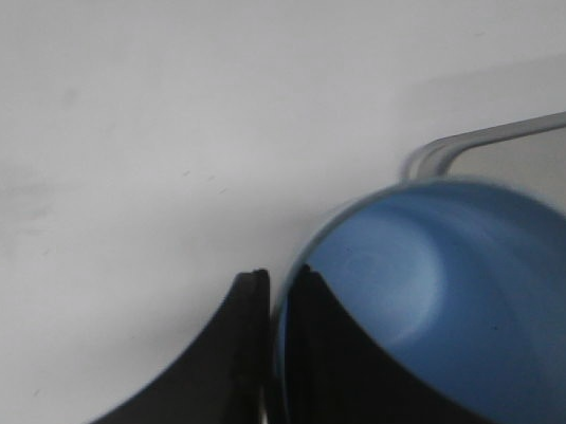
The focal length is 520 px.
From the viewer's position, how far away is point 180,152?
263mm

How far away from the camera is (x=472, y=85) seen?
280mm

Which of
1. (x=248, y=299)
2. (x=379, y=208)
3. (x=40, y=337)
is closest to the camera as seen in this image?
(x=248, y=299)

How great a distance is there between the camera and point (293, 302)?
0.346 ft

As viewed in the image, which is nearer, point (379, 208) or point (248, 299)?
point (248, 299)

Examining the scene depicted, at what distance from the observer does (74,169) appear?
0.26 metres

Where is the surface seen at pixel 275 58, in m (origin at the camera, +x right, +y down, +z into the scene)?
(-0.004, -0.082, 0.273)

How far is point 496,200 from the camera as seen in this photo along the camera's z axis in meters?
0.17

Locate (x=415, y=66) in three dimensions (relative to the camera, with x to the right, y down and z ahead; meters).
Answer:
(0.071, -0.079, 0.279)

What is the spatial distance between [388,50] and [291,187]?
9.2cm

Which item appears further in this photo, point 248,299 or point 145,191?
point 145,191

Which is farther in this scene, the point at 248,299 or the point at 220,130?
the point at 220,130

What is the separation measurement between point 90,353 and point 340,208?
13.9 cm

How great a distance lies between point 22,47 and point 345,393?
10.13 inches

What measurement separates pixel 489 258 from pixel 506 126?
5.04 inches

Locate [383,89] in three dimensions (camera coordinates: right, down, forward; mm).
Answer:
(54, -66, 276)

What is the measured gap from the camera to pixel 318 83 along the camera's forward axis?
27.4cm

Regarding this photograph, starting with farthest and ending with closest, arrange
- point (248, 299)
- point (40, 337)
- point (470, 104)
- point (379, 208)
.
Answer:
point (470, 104)
point (40, 337)
point (379, 208)
point (248, 299)

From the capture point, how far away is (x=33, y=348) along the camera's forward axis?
0.25m

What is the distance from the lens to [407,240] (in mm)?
182

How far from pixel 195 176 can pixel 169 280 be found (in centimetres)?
5.4

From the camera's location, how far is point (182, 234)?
0.26m

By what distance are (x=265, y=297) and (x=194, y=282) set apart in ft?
0.51
